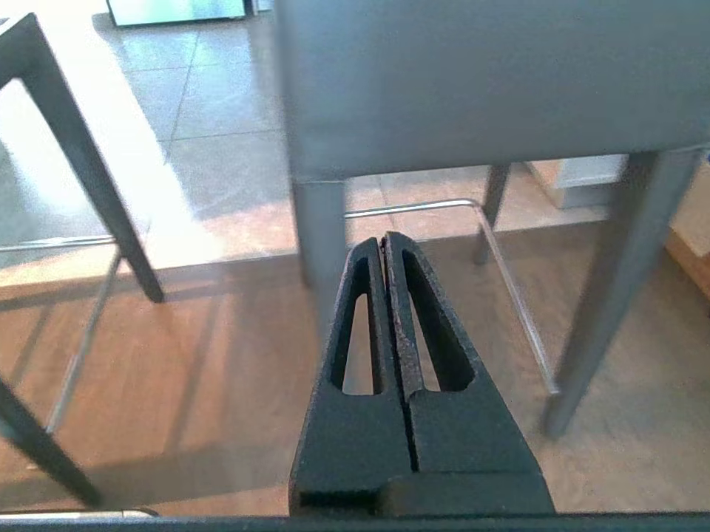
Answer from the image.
[request] Determine the distance from point (100, 41) to point (514, 315).
(A) 445.4 cm
(B) 213.9 cm
(C) 927.2 cm
[reply] (B)
[request] In this photo, does point (32, 500) lie less than 50 cm from the point the shot was taken from?
(A) No
(B) Yes
[reply] (A)
[request] What's the depth of point (100, 41) in this frame?
(A) 208.5 cm
(B) 458.5 cm
(C) 1008.5 cm
(D) 94.8 cm
[reply] (A)
[request] Seen from the camera, which is farther off, point (416, 216) or point (514, 315)?
(A) point (514, 315)
(B) point (416, 216)
[reply] (B)
